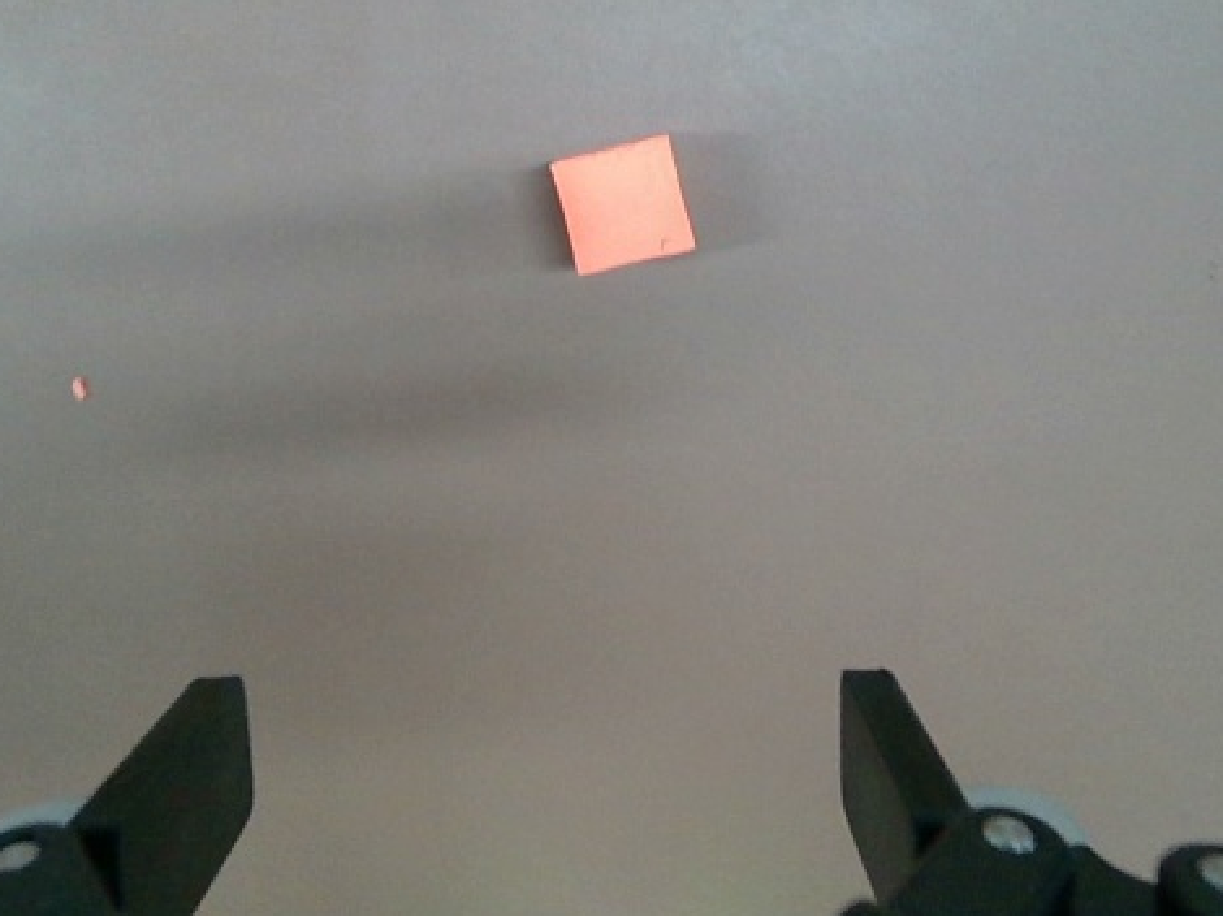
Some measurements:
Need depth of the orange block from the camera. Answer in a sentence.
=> The z-distance from the camera to the orange block is 51.8 centimeters.
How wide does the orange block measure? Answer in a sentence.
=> Edge to edge, the orange block spans 6.0 centimeters.
